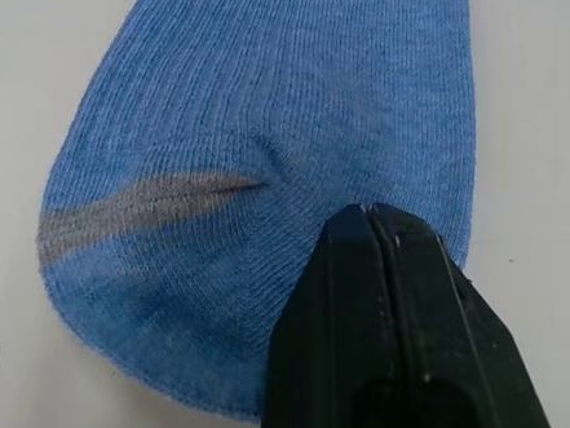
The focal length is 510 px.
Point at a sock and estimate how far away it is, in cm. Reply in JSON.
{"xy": [281, 82], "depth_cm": 10.8}
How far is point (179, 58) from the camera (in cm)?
10.8
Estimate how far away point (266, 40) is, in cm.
11.4
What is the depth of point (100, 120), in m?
0.100
